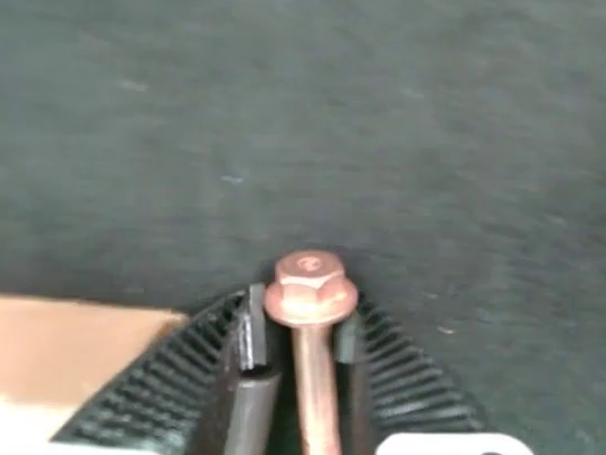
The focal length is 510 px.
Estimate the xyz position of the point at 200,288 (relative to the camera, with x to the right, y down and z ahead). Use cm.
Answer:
(-2.2, 1.3, 10.9)

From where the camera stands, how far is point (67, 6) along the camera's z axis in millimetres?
87

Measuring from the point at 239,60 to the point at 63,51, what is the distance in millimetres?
31

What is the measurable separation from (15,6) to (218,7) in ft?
0.115

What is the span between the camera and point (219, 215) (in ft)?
0.334

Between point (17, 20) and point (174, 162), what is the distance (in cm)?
3.5

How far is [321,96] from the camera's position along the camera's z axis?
0.295 feet

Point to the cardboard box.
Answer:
[45, 340]

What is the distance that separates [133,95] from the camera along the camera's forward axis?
9.3 cm

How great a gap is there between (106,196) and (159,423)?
0.146ft

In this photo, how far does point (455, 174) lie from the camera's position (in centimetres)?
9.5

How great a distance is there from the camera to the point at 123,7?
0.086 metres

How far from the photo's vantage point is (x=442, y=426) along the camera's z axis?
8.3 centimetres

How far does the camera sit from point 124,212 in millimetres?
103

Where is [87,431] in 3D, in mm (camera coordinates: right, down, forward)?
(-34, 32, 81)

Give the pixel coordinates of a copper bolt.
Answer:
(313, 386)
